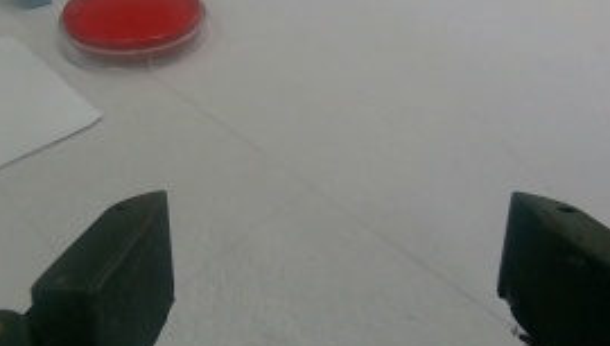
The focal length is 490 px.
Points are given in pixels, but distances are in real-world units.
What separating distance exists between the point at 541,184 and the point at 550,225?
0.14 meters

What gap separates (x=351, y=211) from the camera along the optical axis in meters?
0.20

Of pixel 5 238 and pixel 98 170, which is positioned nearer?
pixel 5 238

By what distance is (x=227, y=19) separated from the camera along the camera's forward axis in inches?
11.85

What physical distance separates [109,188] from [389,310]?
4.73 inches

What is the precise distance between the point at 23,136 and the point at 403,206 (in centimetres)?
16.9

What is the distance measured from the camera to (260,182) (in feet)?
0.68

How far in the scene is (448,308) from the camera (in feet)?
0.55

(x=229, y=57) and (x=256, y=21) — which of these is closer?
(x=229, y=57)

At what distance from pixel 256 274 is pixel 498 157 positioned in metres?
0.12

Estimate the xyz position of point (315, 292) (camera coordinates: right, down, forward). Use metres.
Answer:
(0.003, 0.042, 0.169)

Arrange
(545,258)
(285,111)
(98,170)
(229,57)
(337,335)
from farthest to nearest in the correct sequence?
(229,57) > (285,111) > (98,170) > (337,335) > (545,258)

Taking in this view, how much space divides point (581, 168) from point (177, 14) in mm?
219

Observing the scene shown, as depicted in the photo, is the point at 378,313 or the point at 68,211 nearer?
the point at 378,313

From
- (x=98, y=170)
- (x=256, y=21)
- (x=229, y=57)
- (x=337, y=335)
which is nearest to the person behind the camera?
(x=337, y=335)

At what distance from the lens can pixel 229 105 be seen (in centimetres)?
24.1

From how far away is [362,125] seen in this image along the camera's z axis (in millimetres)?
236

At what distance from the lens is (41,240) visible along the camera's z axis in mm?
177

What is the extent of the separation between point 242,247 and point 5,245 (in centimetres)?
8.7

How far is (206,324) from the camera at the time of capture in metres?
0.16

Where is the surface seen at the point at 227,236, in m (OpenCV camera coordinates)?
(-0.030, 0.024, 0.184)

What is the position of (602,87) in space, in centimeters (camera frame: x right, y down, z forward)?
(16.1, -4.6, 27.1)

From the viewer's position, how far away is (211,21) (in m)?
0.30
